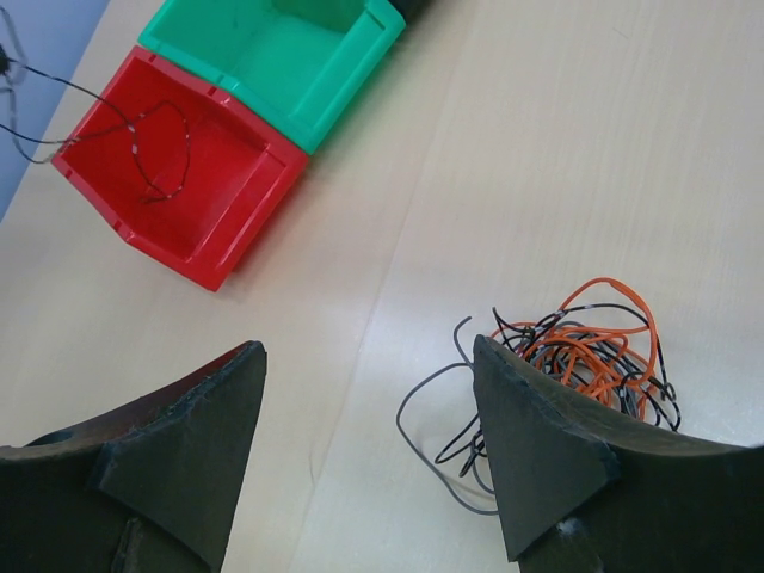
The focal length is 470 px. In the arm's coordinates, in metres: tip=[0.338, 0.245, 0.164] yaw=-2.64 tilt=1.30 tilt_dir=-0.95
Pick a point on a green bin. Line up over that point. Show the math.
Green bin: pixel (295, 59)
Spot straight below the gripper: (475, 410)
Error right in the image ≈ -0.128 m
Error up in the image ≈ 0.307 m
Image right, in the arm's axes = (cos(yaw), sin(yaw)) = (cos(-2.64), sin(-2.64)) = (-0.877, -0.481)
Image up, in the arm's axes = (-sin(yaw), cos(yaw)) = (0.481, -0.877)
Move = error right × image right + error up × image up = -0.128 × (-0.877, -0.481) + 0.307 × (0.481, -0.877) = (0.260, -0.208) m
Target = tip + move = (0.338, 0.245) + (0.260, -0.208) = (0.598, 0.037) m
Distance to move = √(0.260² + (-0.208)²) = 0.333 m
Already lined up (within 0.02 m)? 0.333 ≥ 0.02, so no
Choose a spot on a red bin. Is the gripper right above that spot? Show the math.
Red bin: pixel (223, 152)
Spot straight below the gripper: (475, 410)
Error right in the image ≈ -0.200 m
Error up in the image ≈ 0.234 m
Image right, in the arm's axes = (cos(yaw), sin(yaw)) = (cos(-2.64), sin(-2.64)) = (-0.877, -0.481)
Image up, in the arm's axes = (-sin(yaw), cos(yaw)) = (0.481, -0.877)
Move = error right × image right + error up × image up = -0.200 × (-0.877, -0.481) + 0.234 × (0.481, -0.877) = (0.288, -0.109) m
Target = tip + move = (0.338, 0.245) + (0.288, -0.109) = (0.626, 0.136) m
Distance to move = √(0.288² + (-0.109)²) = 0.308 m
Lined up (within 0.02 m)? 0.308 ≥ 0.02, so no
